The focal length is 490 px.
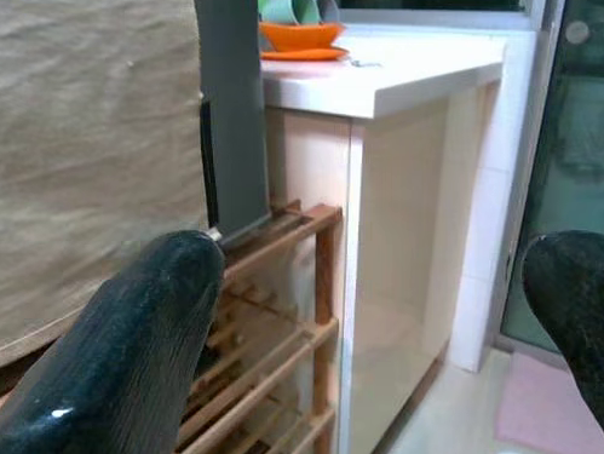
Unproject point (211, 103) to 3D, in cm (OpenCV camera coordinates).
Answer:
(-8.2, -11.2, 44.6)

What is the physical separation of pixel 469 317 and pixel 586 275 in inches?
45.07

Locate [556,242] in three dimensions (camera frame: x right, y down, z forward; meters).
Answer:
(0.047, 0.003, 0.088)

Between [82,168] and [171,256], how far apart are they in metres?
0.305

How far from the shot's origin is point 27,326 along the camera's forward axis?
0.347m

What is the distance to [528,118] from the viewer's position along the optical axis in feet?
3.218

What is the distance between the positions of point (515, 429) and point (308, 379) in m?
0.554

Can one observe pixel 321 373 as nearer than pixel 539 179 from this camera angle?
Yes

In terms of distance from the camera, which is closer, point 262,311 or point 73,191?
point 73,191

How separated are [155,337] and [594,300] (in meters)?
0.068

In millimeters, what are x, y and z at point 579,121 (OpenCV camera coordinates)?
(613, -233, 1031)

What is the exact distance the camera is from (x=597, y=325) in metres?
0.075

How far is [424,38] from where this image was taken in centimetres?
102.0

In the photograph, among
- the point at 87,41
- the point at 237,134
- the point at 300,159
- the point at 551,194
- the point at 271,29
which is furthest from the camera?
the point at 551,194

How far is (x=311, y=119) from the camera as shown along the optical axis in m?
0.634

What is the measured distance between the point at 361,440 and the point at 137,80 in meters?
0.737

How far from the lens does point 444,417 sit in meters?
1.078

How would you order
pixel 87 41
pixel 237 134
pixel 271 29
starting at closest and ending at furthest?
1. pixel 87 41
2. pixel 237 134
3. pixel 271 29

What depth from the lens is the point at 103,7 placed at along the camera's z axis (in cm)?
34.1

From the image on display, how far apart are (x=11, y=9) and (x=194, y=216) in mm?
213

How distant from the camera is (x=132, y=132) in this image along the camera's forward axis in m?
0.382

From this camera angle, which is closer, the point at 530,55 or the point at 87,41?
the point at 87,41

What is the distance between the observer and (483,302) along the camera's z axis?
1.115m
